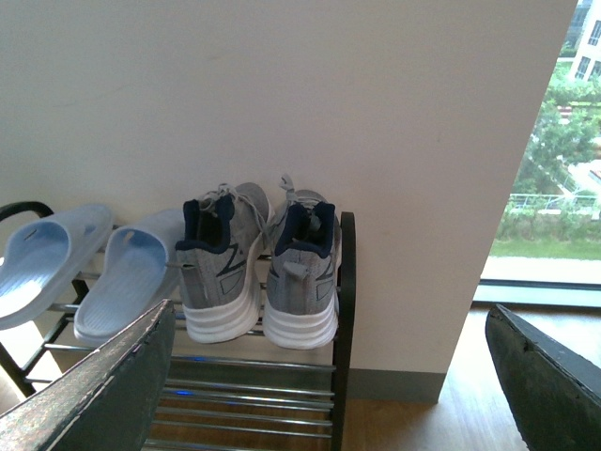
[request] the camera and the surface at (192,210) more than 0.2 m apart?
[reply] Yes.
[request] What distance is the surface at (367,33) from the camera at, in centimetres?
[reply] 45.4 cm.
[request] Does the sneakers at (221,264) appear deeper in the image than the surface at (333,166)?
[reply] No.
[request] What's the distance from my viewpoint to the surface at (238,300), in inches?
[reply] 16.2 in.
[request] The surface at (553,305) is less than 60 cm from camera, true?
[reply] No.
